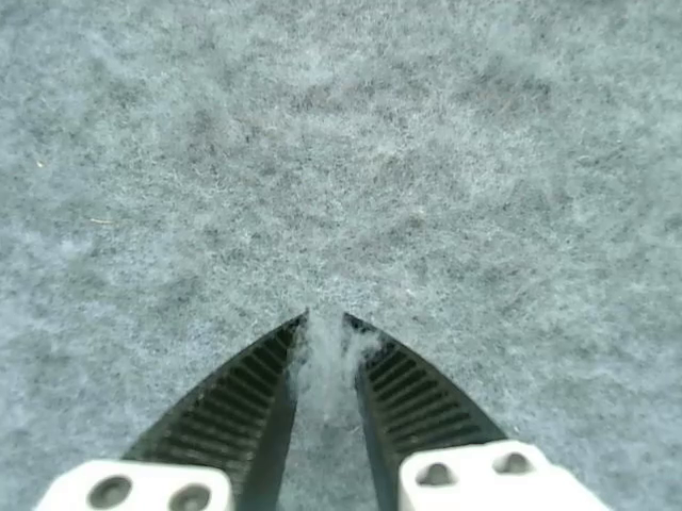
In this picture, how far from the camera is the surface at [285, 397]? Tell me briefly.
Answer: Roughly 10.6 centimetres from the viewpoint.
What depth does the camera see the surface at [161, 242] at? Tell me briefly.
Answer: Maybe 14.3 centimetres.
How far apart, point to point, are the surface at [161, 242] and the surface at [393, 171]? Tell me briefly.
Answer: About 7.2 centimetres, straight-line.
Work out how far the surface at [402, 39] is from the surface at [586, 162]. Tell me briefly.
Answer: Close to 6.7 centimetres.
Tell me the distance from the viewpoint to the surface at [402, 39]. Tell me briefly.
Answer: The depth is 14.8 centimetres.
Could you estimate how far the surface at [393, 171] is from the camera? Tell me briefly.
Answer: It's roughly 14.4 centimetres from the lens.
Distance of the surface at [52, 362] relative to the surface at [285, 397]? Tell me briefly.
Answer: I get 7.9 centimetres.
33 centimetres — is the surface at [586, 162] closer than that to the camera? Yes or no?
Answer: Yes
